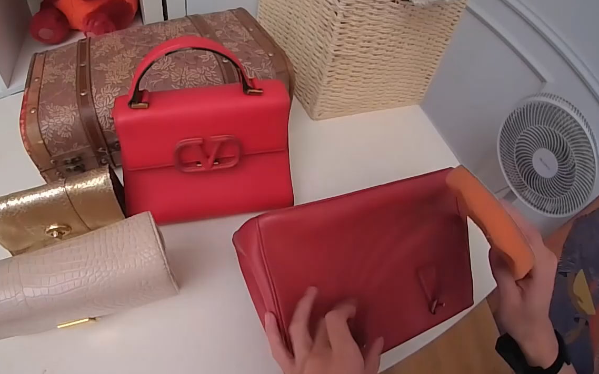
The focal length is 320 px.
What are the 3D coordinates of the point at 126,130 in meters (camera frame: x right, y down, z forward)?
(-0.170, -0.057, 0.284)

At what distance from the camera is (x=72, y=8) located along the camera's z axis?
0.494 meters

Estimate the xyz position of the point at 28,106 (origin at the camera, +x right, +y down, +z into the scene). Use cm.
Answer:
(-32.7, -10.3, 28.4)

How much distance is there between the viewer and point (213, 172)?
35.0 centimetres

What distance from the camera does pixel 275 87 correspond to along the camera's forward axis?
33.4 cm

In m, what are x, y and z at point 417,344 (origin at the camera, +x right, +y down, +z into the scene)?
(0.177, 0.212, 0.388)

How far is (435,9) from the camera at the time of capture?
445mm

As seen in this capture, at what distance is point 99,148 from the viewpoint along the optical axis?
345 mm

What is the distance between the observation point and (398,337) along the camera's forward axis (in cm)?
33.4

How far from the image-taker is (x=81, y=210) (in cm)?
27.5

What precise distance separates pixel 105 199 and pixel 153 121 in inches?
3.70

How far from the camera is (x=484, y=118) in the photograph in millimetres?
1772

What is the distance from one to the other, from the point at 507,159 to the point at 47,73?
3.599 feet

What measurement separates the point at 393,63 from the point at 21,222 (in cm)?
59.0

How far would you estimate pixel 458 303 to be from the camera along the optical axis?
1.199 feet
